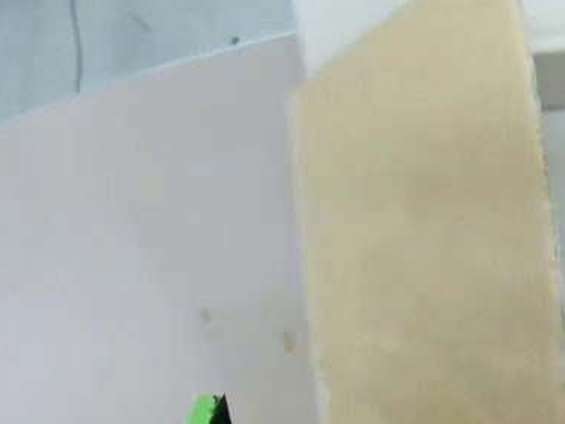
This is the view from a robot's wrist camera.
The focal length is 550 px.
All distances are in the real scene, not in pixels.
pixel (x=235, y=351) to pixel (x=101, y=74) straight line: 1351 mm.
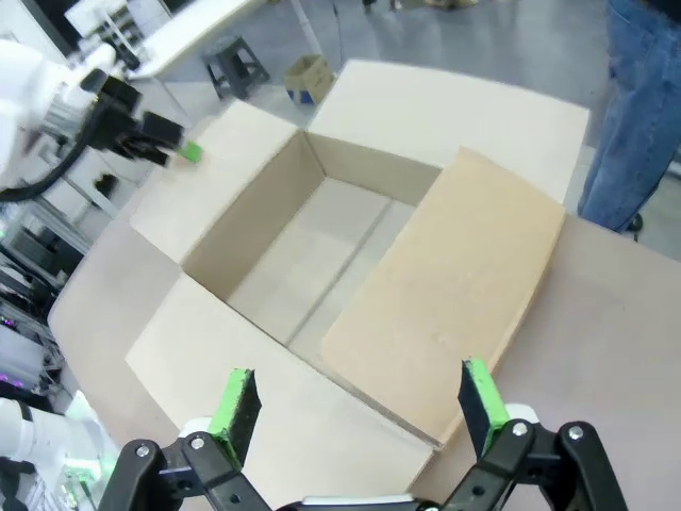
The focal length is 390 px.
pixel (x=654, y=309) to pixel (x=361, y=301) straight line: 342 mm.
